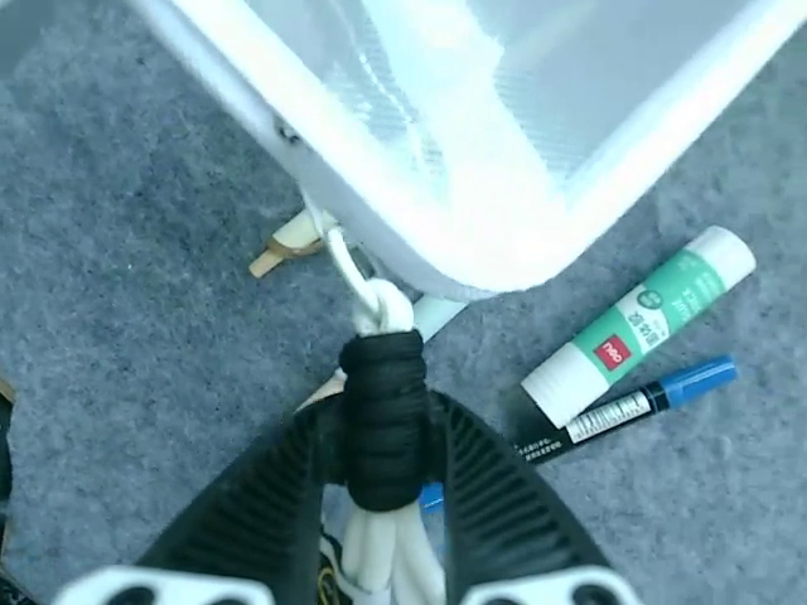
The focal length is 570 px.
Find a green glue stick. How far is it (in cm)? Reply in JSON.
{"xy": [713, 264], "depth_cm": 17.8}
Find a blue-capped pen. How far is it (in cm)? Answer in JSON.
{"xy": [539, 441], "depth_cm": 18.9}
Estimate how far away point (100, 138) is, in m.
0.192
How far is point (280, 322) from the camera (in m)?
0.196
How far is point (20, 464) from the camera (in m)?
0.201
